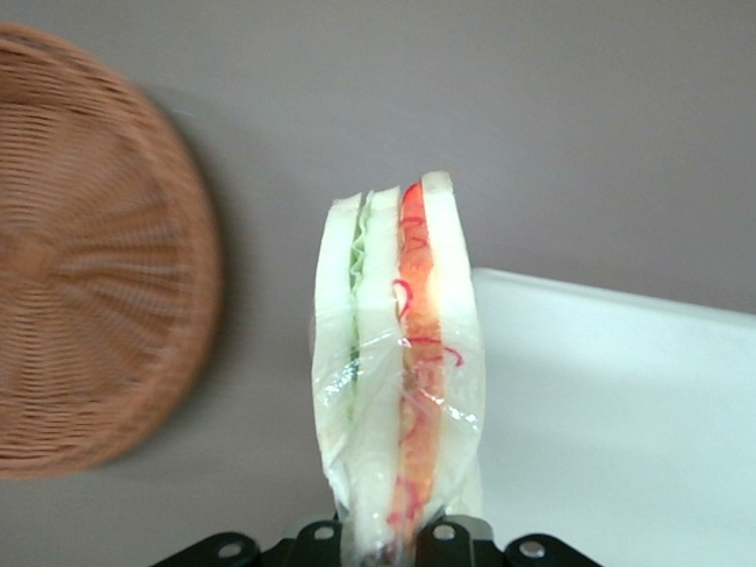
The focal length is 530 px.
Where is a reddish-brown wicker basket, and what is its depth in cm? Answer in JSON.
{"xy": [96, 261], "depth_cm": 37.6}
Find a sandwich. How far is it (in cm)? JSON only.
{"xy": [397, 356], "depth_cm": 14.9}
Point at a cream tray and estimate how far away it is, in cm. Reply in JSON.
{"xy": [681, 451], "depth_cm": 40.0}
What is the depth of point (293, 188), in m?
0.380
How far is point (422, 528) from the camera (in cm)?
12.1
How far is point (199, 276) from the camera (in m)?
0.333
